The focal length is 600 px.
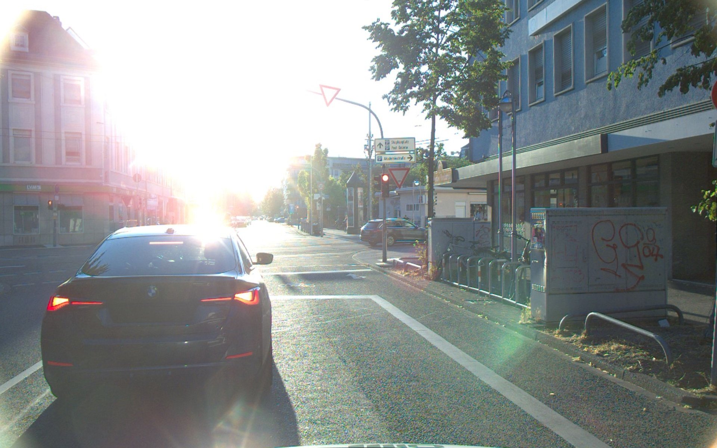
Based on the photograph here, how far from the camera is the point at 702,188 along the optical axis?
13.5 meters

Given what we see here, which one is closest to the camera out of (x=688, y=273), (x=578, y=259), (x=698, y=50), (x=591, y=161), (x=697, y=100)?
(x=698, y=50)

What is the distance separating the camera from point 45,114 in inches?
1525

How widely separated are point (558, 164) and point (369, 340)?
10.4m

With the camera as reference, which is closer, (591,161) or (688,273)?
(688,273)

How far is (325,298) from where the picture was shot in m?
12.1

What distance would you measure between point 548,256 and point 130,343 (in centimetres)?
626

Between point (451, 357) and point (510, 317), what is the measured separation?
2730mm

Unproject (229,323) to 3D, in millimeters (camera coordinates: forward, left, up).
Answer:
(4629, 1034, -758)

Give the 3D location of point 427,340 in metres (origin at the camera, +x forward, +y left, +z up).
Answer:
(7.82, -0.82, -1.49)

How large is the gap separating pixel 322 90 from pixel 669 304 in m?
14.3

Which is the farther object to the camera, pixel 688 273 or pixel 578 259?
pixel 688 273

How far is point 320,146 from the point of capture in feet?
194

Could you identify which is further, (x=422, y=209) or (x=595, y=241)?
(x=422, y=209)

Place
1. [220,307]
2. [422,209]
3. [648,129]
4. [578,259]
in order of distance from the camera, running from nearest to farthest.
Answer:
[220,307] → [578,259] → [648,129] → [422,209]

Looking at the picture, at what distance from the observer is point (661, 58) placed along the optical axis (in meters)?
6.92

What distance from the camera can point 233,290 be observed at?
4672mm

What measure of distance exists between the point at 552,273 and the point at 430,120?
7886 mm

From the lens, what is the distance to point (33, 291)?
1453 centimetres

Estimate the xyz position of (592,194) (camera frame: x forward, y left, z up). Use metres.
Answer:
(16.92, -6.39, 0.70)

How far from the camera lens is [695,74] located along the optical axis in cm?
725

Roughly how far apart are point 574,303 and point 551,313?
380 millimetres

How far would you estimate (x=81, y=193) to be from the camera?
3961 centimetres
